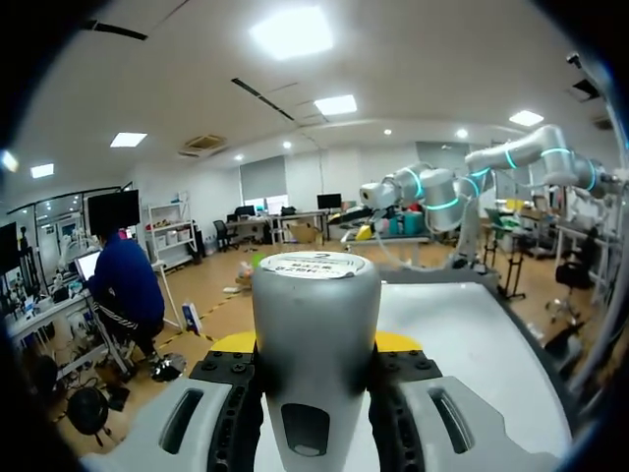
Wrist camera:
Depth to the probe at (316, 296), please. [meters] approx. 0.066 m
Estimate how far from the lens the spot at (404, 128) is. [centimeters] approx. 364.9 cm
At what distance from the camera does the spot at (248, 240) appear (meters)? approx. 5.529 m
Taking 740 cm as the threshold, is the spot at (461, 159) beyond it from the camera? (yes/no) no
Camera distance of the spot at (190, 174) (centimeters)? approx. 428.0 cm
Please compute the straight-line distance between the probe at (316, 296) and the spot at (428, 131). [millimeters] approx. 5081 mm
